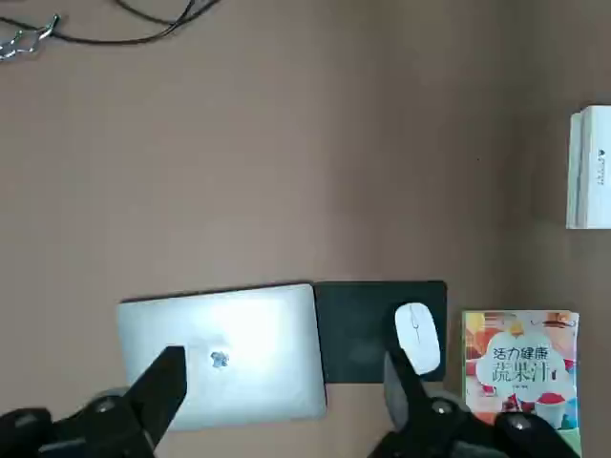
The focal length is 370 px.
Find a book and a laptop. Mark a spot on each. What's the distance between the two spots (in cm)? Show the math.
Book: pixel (520, 352), depth ≈ 57.0 cm
Laptop: pixel (249, 341), depth ≈ 56.6 cm
Difference across the image ≈ 42.0 cm
Depth difference = 57.0 − 56.6 = 0.4 cm
Distance = √(difference across the image² + depth difference²) = √(42.0² + 0.4²) = 42.0 cm
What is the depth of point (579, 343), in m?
0.585
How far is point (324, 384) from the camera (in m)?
0.580
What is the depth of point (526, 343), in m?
0.569
